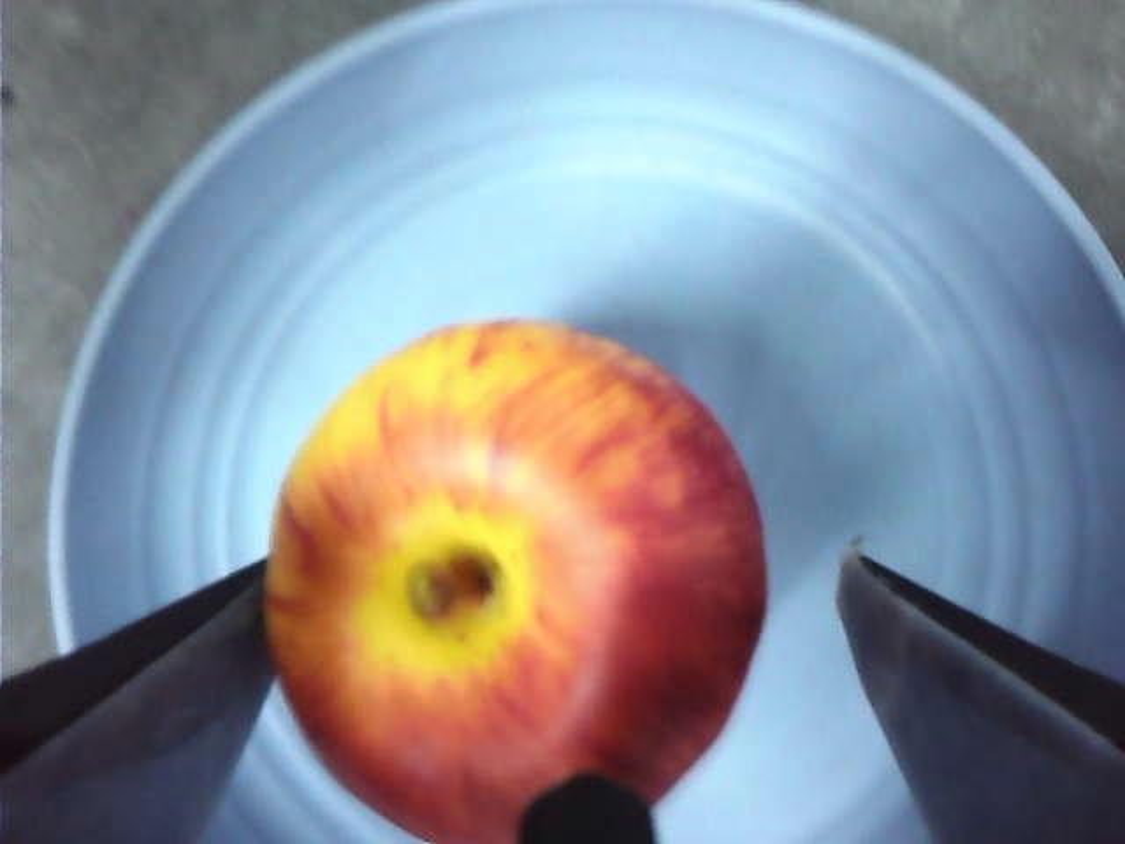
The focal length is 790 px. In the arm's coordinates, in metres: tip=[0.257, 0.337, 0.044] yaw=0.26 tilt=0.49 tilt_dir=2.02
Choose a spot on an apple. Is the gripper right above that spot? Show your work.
Apple: at (517, 567)
Going straight down, the gripper lands at: (575, 572)
Error right in the picture ≈ -0.003 m
Error up in the picture ≈ 0.004 m
Picture right, in the arm's axes = (cos(yaw), sin(yaw)) = (cos(0.26), sin(0.26)) = (0.966, 0.257)
Picture up, in the arm's axes = (-sin(yaw), cos(yaw)) = (-0.257, 0.966)
Move = error right * picture right + error up * picture up = -0.003 * (0.966, 0.257) + 0.004 * (-0.257, 0.966) = (-0.004, 0.003) m
New position = tip + move = (0.257, 0.337) + (-0.004, 0.003) = (0.253, 0.340) m
Length of the move = sqrt((-0.004)^2 + 0.003^2) = 0.005 m
Lined up (within 0.02 m)? 0.005 < 0.02, so yes
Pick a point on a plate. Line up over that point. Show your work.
Plate: at (735, 189)
Going straight down, the gripper lands at: (575, 572)
Error right in the picture ≈ 0.030 m
Error up in the picture ≈ 0.078 m
Picture right, in the arm's axes = (cos(yaw), sin(yaw)) = (cos(0.26), sin(0.26)) = (0.966, 0.257)
Picture up, in the arm's axes = (-sin(yaw), cos(yaw)) = (-0.257, 0.966)
Move = error right * picture right + error up * picture up = 0.030 * (0.966, 0.257) + 0.078 * (-0.257, 0.966) = (0.009, 0.083) m
New position = tip + move = (0.257, 0.337) + (0.009, 0.083) = (0.266, 0.420) m
Length of the move = sqrt(0.009^2 + 0.083^2) = 0.083 m
Already lined up (within 0.02 m)? 0.083 >= 0.02, so no
